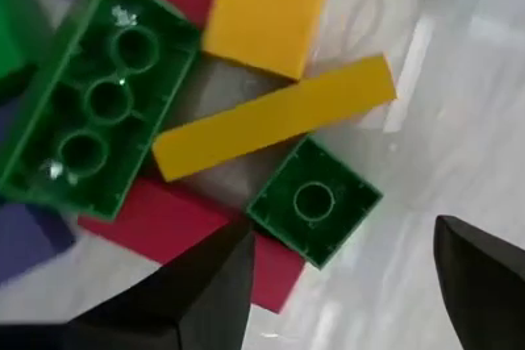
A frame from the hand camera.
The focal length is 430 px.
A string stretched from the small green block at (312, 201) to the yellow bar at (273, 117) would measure 3 cm.
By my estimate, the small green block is 14 cm from the camera.
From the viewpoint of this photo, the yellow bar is 13 cm away.
